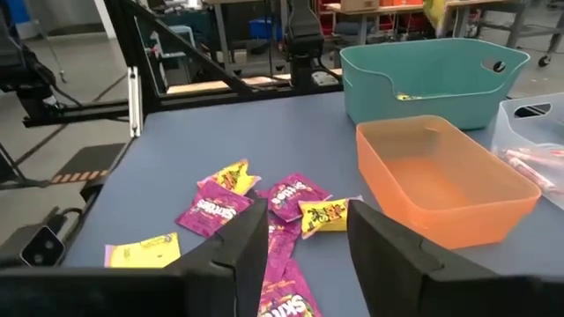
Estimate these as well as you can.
Question: If I tell the robot to shift its gripper leftward in the camera frame, will that help it reach the yellow candy packet at [232, 177]?
Answer: yes

Question: Pulling the orange bin at [447, 189] toward the side edge of the photo it's closest to: right or left?
Answer: right

